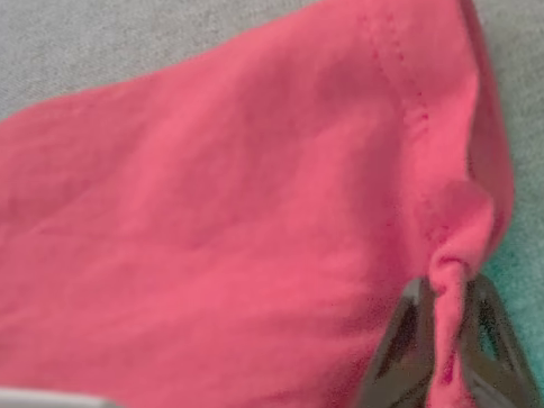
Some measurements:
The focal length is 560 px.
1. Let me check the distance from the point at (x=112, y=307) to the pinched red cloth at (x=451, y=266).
6.4 centimeters
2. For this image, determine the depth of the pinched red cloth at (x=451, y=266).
8.4 centimeters
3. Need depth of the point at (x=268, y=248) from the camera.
10.4 centimeters
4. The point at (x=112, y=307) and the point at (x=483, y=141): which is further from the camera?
The point at (x=112, y=307)
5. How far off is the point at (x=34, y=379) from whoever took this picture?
11.6 centimeters
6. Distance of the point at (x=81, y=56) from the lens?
18.3 centimeters
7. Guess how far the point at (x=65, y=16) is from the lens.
20.2 centimeters
